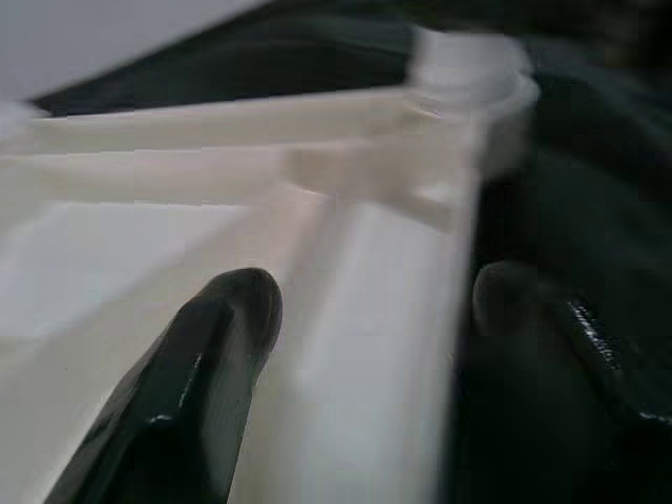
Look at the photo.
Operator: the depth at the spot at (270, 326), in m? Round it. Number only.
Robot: 0.10
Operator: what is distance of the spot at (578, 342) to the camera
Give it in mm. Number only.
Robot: 66
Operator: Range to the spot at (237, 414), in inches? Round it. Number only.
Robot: 3
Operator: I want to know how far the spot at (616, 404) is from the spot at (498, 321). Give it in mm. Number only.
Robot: 35
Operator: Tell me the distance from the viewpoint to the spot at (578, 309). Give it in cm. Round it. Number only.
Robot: 7
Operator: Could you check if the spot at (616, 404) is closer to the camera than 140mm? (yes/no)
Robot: yes
